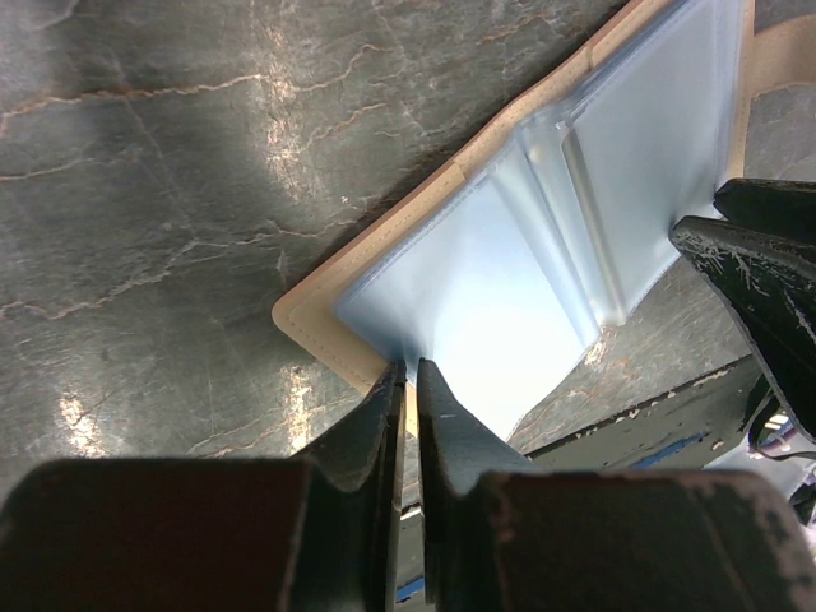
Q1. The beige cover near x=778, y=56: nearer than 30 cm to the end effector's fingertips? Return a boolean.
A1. true

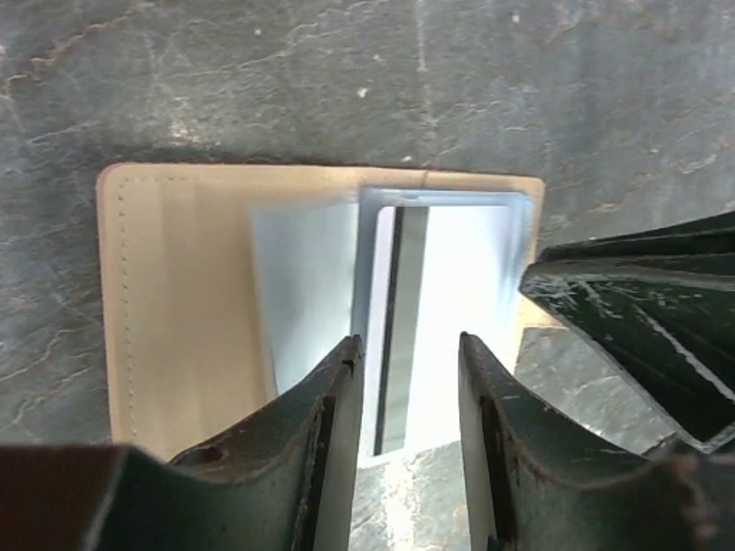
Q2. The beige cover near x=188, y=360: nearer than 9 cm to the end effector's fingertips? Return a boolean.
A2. true

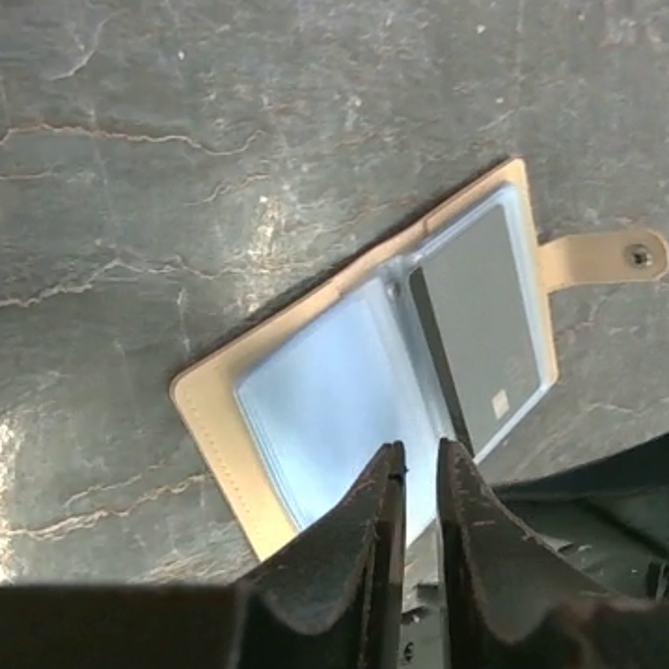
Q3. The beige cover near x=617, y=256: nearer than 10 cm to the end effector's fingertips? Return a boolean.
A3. false

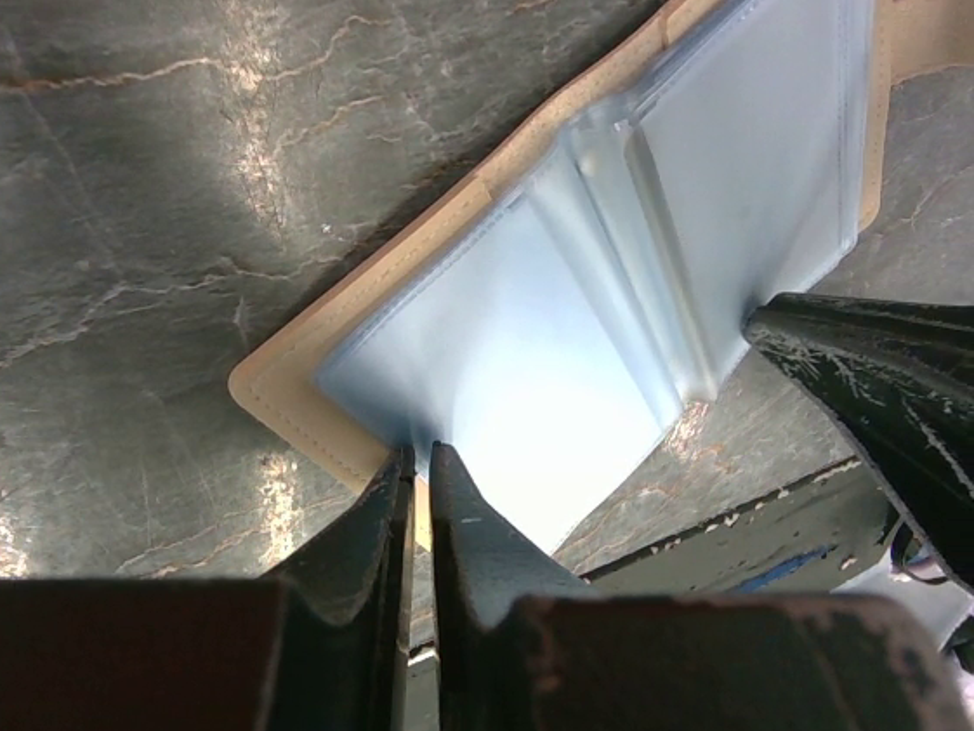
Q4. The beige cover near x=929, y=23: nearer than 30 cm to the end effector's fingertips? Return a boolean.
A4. true

